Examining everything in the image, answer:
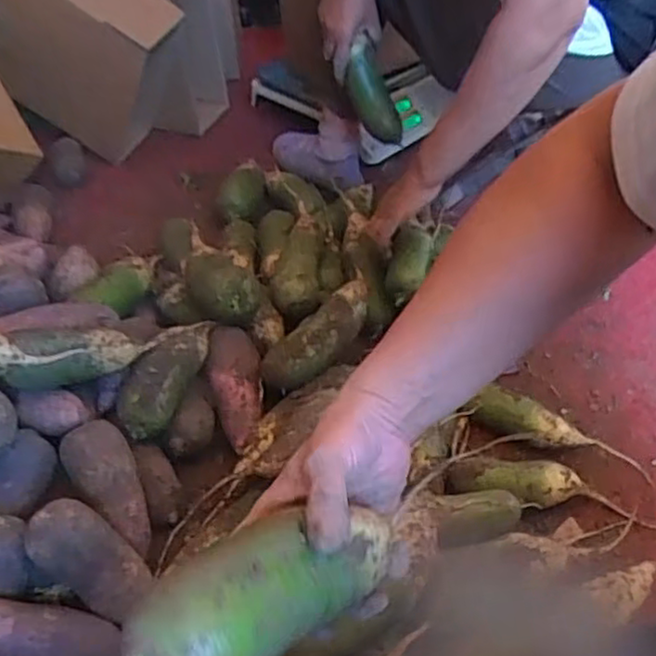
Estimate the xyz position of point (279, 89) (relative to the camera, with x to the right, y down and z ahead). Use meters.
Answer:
(-0.090, -0.454, 1.501)

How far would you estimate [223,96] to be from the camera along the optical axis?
1.58 m

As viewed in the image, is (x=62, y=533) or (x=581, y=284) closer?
(x=581, y=284)

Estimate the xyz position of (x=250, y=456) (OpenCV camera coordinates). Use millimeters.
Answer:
(-90, 156, 798)

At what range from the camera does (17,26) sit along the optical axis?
1292 mm

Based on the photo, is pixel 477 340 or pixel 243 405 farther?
pixel 243 405

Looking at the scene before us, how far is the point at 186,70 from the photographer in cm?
145.4

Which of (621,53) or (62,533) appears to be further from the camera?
(621,53)

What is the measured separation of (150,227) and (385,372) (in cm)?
103.3

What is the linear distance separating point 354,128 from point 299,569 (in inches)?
42.00

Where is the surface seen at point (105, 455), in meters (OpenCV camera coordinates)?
(-0.233, 0.139, 0.728)

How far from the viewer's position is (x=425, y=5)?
1.17 metres

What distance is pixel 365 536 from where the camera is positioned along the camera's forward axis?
343 millimetres

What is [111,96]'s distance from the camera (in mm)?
1413

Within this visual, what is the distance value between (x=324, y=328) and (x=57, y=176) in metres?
0.66

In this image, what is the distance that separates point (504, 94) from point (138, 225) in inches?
29.44

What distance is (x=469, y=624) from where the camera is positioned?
1.929ft

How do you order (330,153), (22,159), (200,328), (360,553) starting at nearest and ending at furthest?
(360,553)
(200,328)
(22,159)
(330,153)

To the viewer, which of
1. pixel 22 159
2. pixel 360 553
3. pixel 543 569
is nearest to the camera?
pixel 360 553

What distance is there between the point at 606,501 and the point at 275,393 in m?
0.43

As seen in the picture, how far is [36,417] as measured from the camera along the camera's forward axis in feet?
2.49

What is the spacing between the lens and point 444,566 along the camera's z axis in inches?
23.74

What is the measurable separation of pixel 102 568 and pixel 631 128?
58.0 cm
